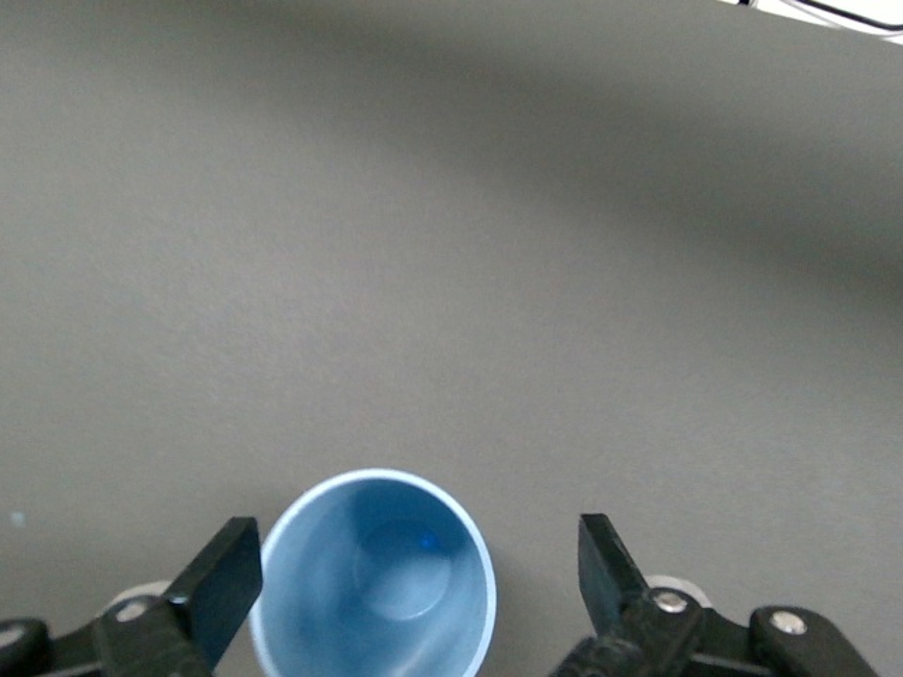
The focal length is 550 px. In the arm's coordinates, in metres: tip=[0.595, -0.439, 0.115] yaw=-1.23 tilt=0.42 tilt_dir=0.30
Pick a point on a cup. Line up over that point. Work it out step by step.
Cup: at (381, 578)
Where the gripper would land: (432, 544)
Offset right in the image ≈ -0.025 m
Offset up in the image ≈ -0.016 m
Image right, in the arm's axes = (cos(yaw), sin(yaw)) = (cos(-1.23), sin(-1.23)) = (0.334, -0.942)
Image up, in the arm's axes = (-sin(yaw), cos(yaw)) = (0.942, 0.334)
Move = offset right · image right + offset up · image up = -0.025 · (0.334, -0.942) + (-0.016) · (0.942, 0.334) = (-0.023, 0.018) m
Goal = tip + move = (0.595, -0.439) + (-0.023, 0.018) = (0.572, -0.421) m
Distance to move = √((-0.023)² + 0.018²) = 0.029 m
Lined up to begin with (within 0.02 m)? 0.029 ≥ 0.02, so no
